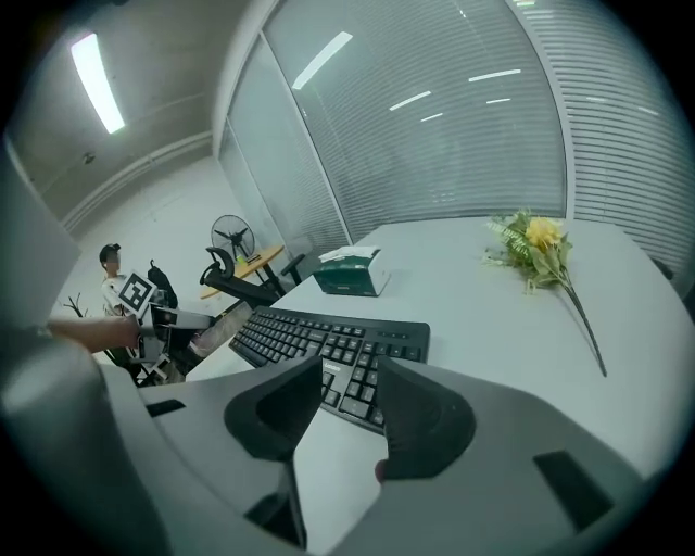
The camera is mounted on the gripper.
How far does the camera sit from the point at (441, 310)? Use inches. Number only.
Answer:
9.5
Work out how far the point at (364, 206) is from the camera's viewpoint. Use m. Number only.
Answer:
0.844
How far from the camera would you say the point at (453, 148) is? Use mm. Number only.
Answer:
421
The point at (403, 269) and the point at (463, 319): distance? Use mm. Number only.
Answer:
196
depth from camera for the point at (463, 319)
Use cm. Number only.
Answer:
21.0
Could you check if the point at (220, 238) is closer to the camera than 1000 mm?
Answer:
nope
